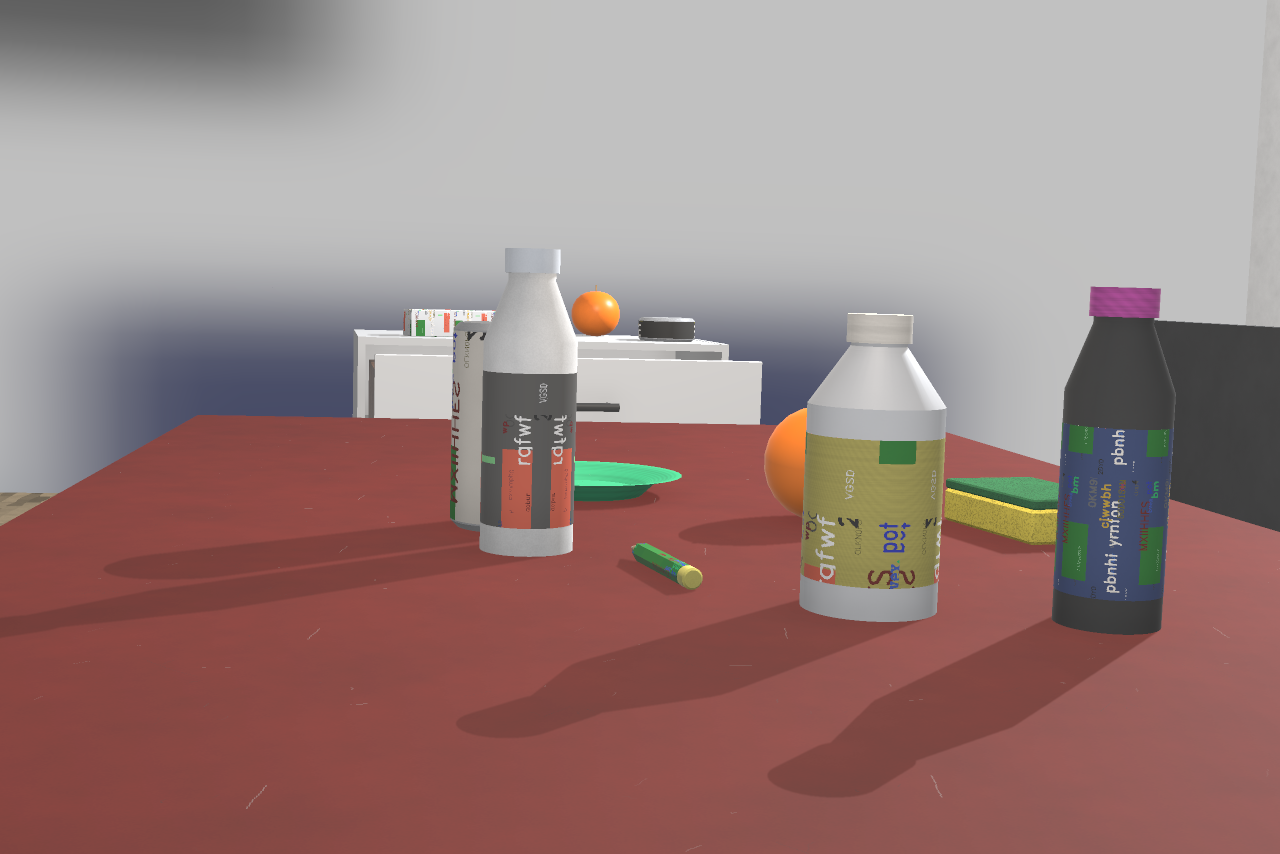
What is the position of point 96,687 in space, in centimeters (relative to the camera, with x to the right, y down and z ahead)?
(-19.1, 9.2, 53.3)

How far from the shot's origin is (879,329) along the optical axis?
0.682m

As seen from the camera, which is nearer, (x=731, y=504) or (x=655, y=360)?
(x=731, y=504)

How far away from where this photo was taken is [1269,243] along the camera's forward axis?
580.9 cm

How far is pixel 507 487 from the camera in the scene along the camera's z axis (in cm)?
81.0

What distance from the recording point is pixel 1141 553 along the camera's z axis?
663 millimetres

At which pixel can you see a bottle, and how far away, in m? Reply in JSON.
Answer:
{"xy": [529, 413], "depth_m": 0.805}

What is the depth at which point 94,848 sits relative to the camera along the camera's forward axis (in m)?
0.385

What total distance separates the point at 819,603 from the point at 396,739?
261 millimetres

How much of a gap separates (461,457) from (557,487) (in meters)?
0.096

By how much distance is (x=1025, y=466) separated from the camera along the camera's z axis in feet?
4.316

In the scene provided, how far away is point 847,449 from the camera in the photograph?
674 mm

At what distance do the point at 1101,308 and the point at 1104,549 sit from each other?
0.348 ft

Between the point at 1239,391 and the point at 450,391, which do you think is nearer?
the point at 1239,391

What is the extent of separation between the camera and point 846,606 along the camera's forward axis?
68.0 centimetres

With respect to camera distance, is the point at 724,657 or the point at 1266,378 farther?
the point at 1266,378

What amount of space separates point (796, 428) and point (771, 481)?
0.039 m

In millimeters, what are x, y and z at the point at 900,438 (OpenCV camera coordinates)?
(115, 5, 670)
